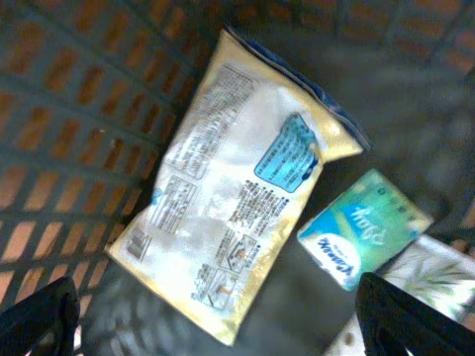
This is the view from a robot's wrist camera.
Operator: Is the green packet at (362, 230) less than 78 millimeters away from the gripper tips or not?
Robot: Nope.
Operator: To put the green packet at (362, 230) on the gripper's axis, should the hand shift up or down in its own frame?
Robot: Down.
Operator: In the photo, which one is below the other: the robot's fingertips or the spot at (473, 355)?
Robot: The spot at (473, 355).
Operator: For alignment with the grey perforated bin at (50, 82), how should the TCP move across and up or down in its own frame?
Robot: 93 millimeters left, 42 millimeters up.
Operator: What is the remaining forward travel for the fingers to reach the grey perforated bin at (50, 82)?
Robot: Approximately 111 millimeters.
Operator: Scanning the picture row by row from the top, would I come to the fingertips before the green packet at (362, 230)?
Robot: Nope.
